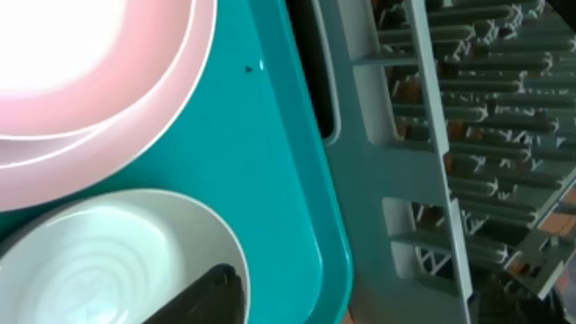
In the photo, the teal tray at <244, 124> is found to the left of the gripper.
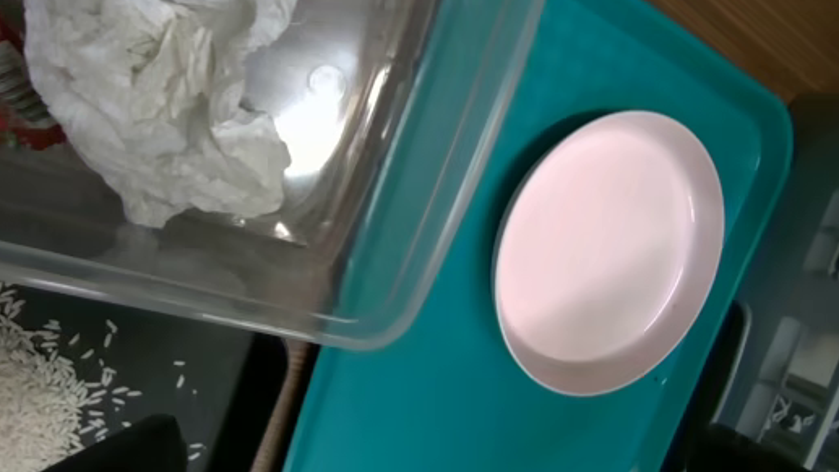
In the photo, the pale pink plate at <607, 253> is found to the right of the gripper.
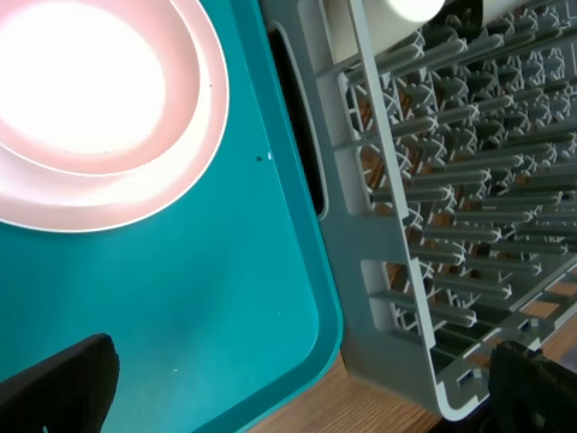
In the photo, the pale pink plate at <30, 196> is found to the left of the gripper.
